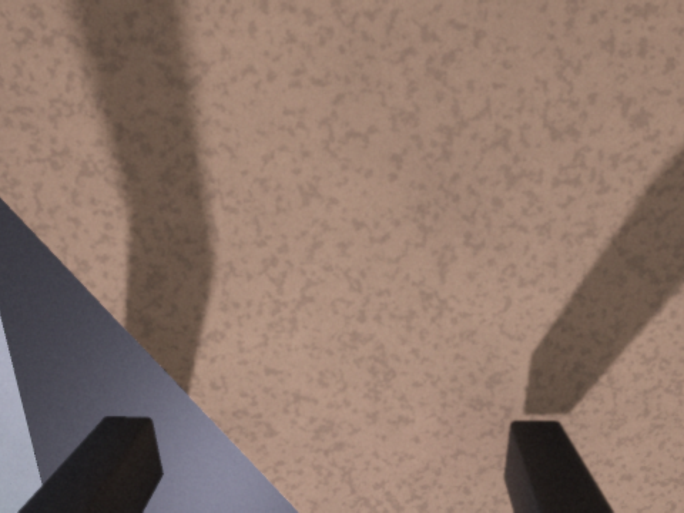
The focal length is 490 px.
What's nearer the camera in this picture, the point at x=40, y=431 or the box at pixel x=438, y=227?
The box at pixel x=438, y=227
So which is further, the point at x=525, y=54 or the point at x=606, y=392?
The point at x=606, y=392
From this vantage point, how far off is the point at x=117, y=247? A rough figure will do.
9 centimeters
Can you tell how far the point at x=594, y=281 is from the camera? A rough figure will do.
9 centimeters
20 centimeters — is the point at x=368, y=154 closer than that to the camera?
Yes
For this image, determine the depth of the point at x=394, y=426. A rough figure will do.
10 centimeters
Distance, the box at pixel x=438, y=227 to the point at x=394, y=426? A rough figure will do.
4 centimeters
